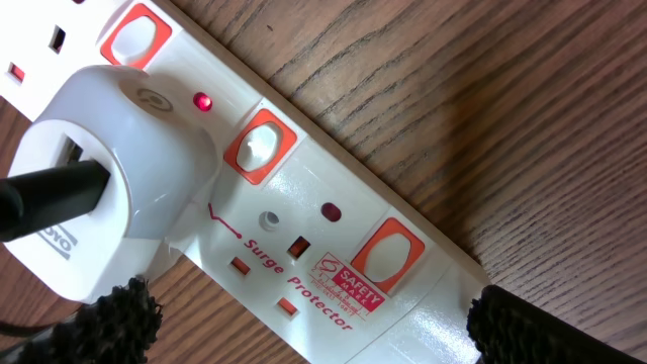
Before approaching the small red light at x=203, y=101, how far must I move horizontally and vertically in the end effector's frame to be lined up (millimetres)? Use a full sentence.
In the gripper's frame, pointing the fingers straight at the small red light at x=203, y=101 calls for a shift of 38mm left and 50mm up.
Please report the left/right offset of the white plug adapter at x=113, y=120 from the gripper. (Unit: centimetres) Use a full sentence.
The left/right gap between the gripper fingers and the white plug adapter at x=113, y=120 measures 4.9cm left.
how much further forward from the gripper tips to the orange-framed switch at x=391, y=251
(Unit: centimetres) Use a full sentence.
Along the gripper's pointing direction, the orange-framed switch at x=391, y=251 lies ahead of the fingertips by 1.5cm.
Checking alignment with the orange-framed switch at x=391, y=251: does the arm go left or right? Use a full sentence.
Compared with the jaws, the orange-framed switch at x=391, y=251 is off to the right.
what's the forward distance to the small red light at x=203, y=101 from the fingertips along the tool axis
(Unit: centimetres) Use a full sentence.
The small red light at x=203, y=101 lies ahead of the gripper tips, along the gripper axis, by 3.5cm.
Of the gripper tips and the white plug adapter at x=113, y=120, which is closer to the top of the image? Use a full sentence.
The white plug adapter at x=113, y=120 is closer to the top edge than the gripper tips.
